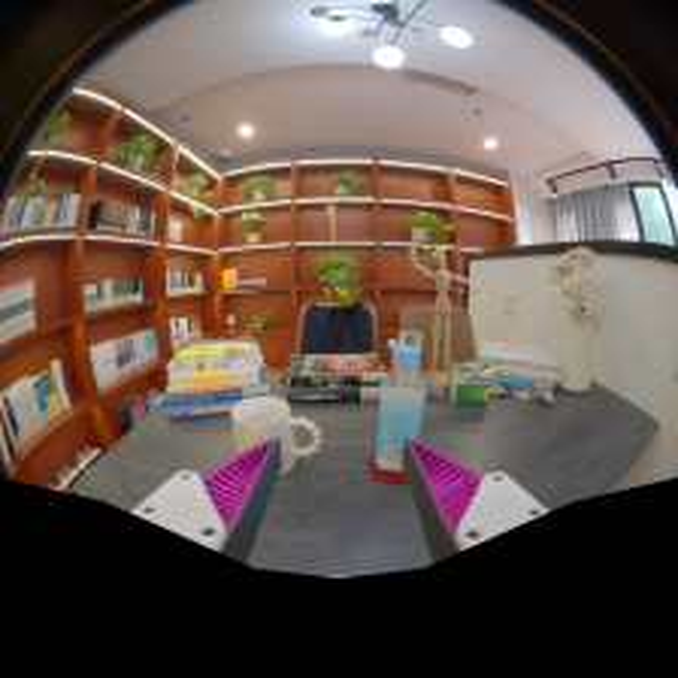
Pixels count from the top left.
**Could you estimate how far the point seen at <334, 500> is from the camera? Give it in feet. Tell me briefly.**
It's roughly 0.9 feet from the lens.

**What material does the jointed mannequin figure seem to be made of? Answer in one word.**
Wood

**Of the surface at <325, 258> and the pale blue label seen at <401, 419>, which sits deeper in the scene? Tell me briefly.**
The surface at <325, 258>.

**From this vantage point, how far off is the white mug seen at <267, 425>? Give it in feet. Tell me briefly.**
Its depth is about 1.0 feet.

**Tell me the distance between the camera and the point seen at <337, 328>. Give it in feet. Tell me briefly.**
I'd estimate 4.0 feet.

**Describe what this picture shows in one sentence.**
A two-jawed gripper reaches over a dark grey table holding a mug, a bottle, stacks of books, a jointed mannequin figure and a vase of flowers, with bookshelves and green plants behind.

